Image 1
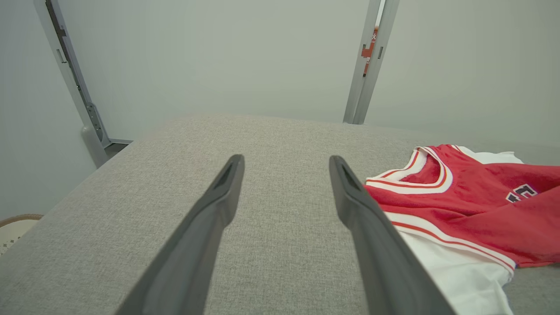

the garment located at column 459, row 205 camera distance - 23.1 centimetres
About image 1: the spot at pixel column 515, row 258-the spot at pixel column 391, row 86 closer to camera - The spot at pixel column 515, row 258
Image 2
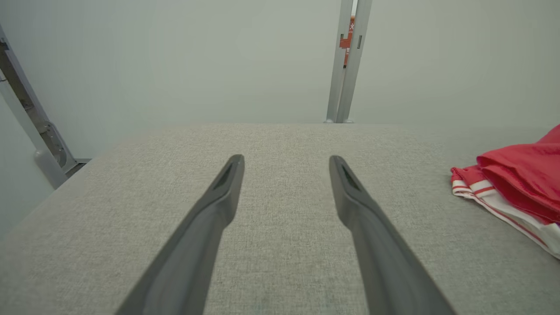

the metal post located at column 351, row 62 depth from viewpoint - 64.4 centimetres
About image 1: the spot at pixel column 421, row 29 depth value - 61.7 centimetres
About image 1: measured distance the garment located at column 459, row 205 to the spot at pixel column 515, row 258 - 6.4 centimetres
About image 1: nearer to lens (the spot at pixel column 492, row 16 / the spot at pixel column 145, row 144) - The spot at pixel column 145, row 144
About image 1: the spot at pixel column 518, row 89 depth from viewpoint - 67.7 centimetres
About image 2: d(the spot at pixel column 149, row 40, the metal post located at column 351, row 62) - 59.4 centimetres
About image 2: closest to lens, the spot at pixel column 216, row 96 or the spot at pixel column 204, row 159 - The spot at pixel column 204, row 159
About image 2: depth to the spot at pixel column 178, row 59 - 62.5 centimetres
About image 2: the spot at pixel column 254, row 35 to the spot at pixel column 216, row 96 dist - 22.3 centimetres
